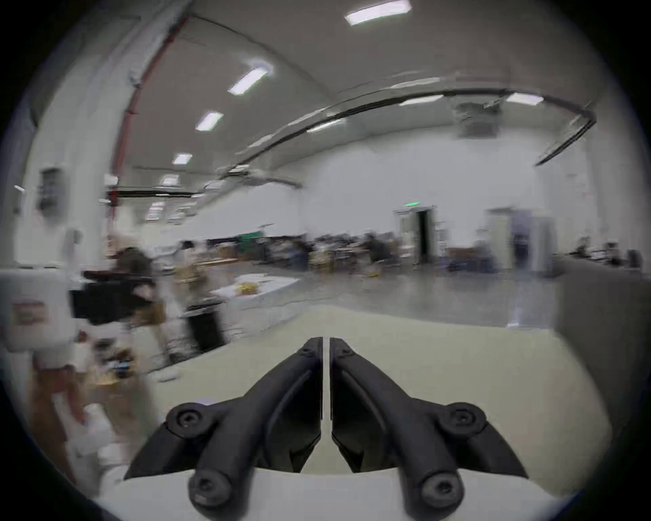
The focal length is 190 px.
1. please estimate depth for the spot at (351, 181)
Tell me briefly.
The depth of the spot at (351, 181) is 7.68 m.
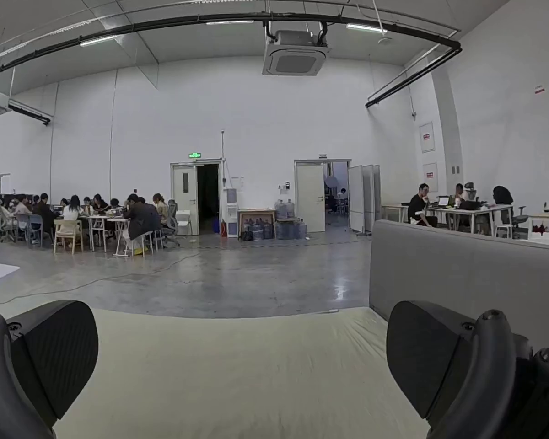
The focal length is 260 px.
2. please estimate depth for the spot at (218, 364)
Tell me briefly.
The depth of the spot at (218, 364) is 0.94 m.
